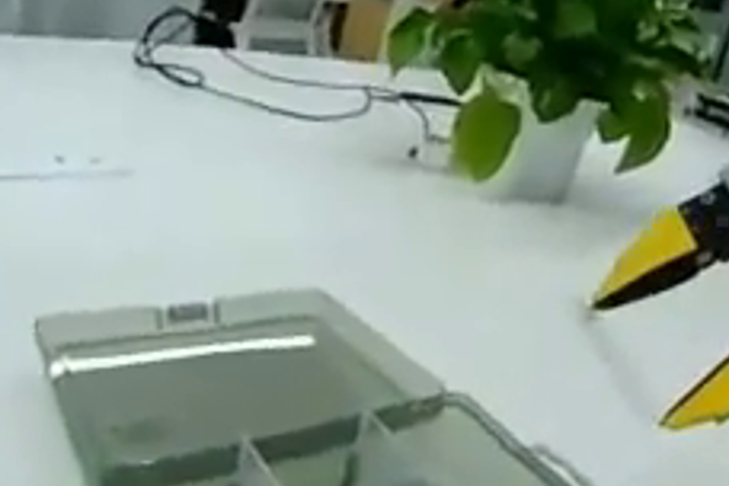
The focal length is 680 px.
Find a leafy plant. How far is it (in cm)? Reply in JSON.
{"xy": [593, 30], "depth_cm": 65.1}
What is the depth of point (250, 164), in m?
0.619
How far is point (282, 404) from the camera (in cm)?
27.7
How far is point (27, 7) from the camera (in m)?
0.894
